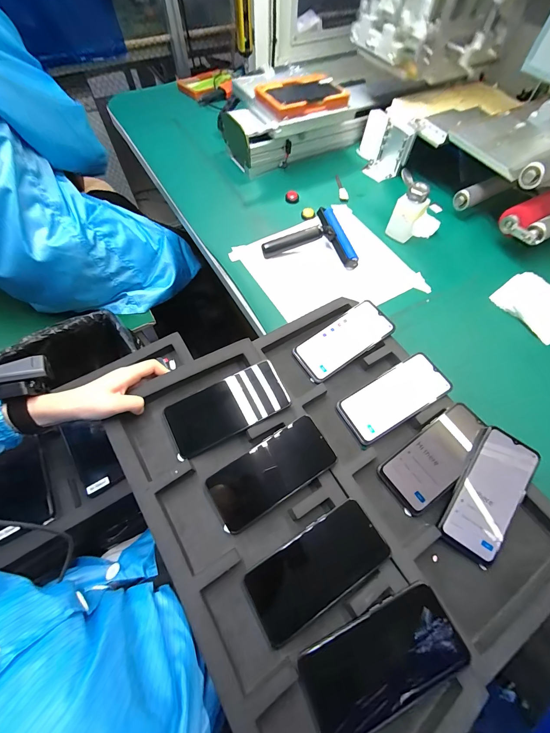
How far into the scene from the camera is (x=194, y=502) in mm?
373

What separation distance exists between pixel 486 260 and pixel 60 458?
0.879 m

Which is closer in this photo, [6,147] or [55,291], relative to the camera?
[6,147]

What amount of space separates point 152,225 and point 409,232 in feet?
2.119

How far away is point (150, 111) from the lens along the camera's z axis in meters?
0.847

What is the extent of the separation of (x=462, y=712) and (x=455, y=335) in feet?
1.646

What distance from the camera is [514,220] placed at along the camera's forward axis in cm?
59.2

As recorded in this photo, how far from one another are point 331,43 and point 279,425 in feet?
3.946

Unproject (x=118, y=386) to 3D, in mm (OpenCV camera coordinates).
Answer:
(-196, 26, 377)

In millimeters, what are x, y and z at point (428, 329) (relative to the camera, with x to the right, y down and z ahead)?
(287, -67, 552)

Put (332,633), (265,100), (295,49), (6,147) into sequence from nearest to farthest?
(332,633) < (6,147) < (265,100) < (295,49)

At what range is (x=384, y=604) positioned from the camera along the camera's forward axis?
1.052 feet

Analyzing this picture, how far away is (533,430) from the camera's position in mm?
474

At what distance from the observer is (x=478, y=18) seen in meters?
0.654

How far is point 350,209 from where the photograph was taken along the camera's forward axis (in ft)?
2.317

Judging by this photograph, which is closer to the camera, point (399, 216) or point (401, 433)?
point (401, 433)

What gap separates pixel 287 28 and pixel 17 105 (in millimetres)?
718

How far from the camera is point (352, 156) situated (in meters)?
0.808

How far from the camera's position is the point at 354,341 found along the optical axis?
490 mm

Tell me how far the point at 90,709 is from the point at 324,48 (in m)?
1.421

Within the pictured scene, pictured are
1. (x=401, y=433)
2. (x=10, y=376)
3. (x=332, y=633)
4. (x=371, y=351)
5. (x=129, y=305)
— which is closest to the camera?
(x=332, y=633)

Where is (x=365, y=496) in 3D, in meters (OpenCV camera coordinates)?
(0.118, 0.171, 0.384)

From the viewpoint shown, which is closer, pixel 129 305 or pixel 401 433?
pixel 401 433
